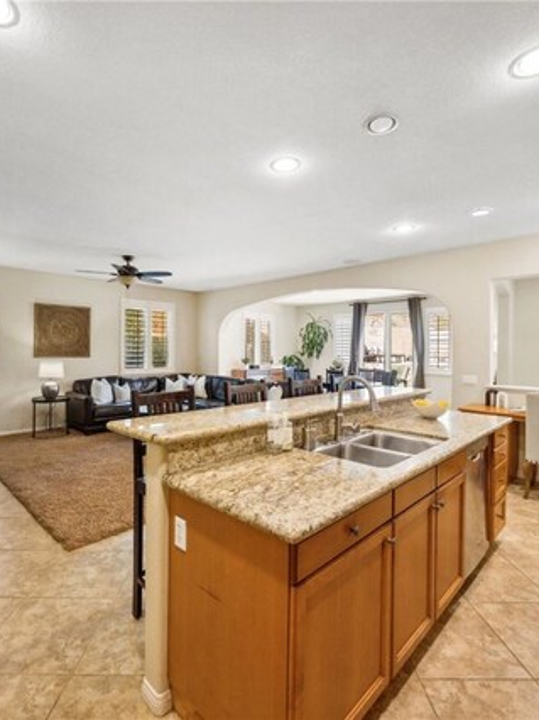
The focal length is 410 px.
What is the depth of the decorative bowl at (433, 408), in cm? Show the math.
Edges: (412, 403), (448, 408)
Physical size ≈ 26.0 cm
Size in the image = √((448 − 412)² + (408 − 403)²) = 36 px
Distance = focal length × physical size ÷ size in the image = 410 × 26.0 ÷ 36 = 296.1 cm
